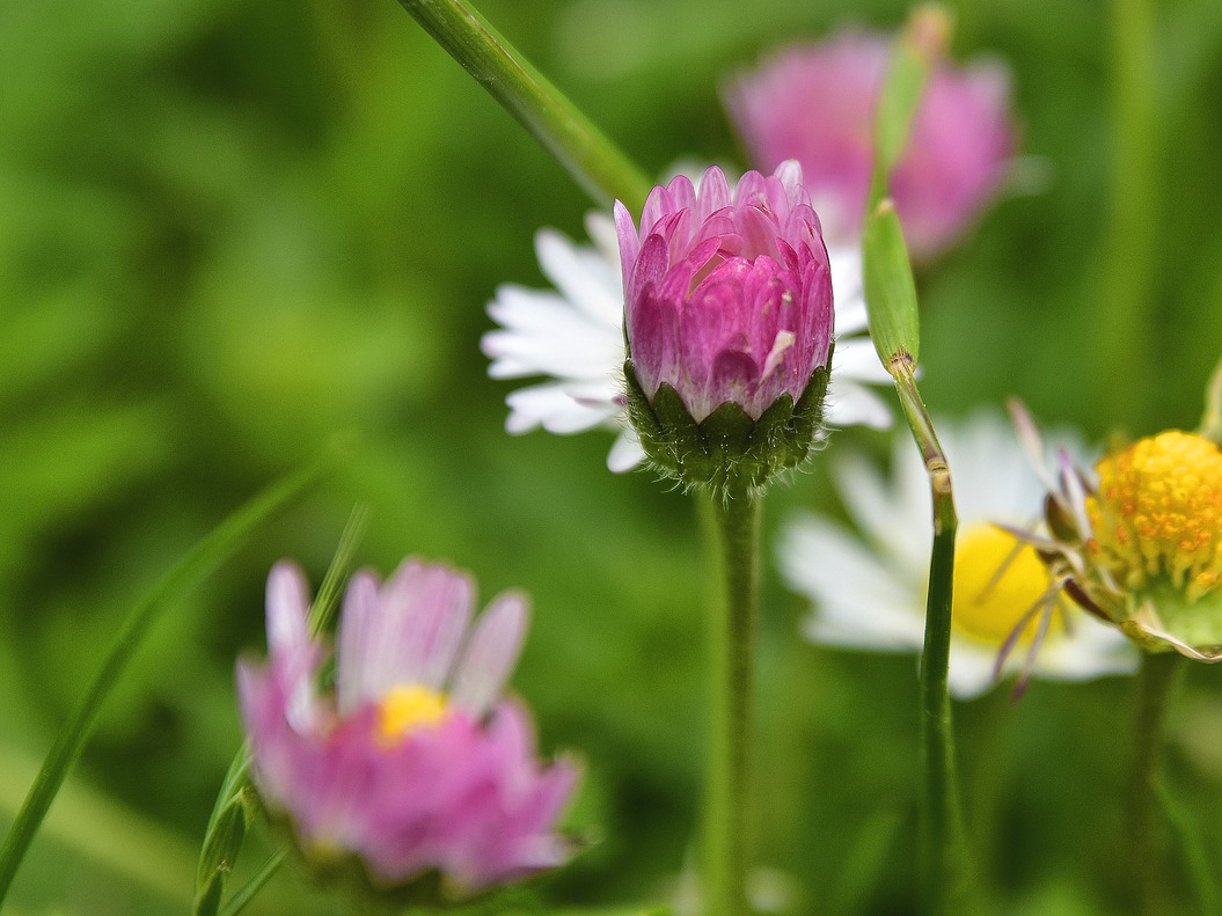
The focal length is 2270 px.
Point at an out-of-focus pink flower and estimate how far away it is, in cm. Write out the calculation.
Location: (403, 735)
Opposite edges: (273, 570), (522, 874)
Size in pixels = √((522 − 273)² + (874 − 570)²) = 393 px
True size ≈ 1.5 cm
Distance from the camera = focal length × true size ÷ size in pixels = 2270 × 1.5 ÷ 393 = 8.7 cm
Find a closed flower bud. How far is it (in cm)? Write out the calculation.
Location: (726, 324)
Opposite edges: (724, 174), (726, 488)
Size in pixels = √((726 − 724)² + (488 − 174)²) = 314 px
True size ≈ 1.2 cm
Distance from the camera = focal length × true size ÷ size in pixels = 2270 × 1.2 ÷ 314 = 8.7 cm
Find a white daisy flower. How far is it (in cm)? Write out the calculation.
Location: (597, 343)
Opposite edges: (483, 337), (878, 358)
Size in pixels = √((878 − 483)² + (358 − 337)²) = 396 px
True size ≈ 1.7 cm
Distance from the camera = focal length × true size ÷ size in pixels = 2270 × 1.7 ÷ 396 = 9.7 cm
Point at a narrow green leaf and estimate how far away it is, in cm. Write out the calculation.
Location: (880, 209)
Opposite edges: (887, 369), (920, 7)
Size in pixels = √((920 − 887)² + (369 − 7)²) = 364 px
True size ≈ 1.5 cm
Distance from the camera = focal length × true size ÷ size in pixels = 2270 × 1.5 ÷ 364 = 9.4 cm
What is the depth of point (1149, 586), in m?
0.10
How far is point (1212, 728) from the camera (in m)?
0.14
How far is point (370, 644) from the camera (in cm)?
9.8
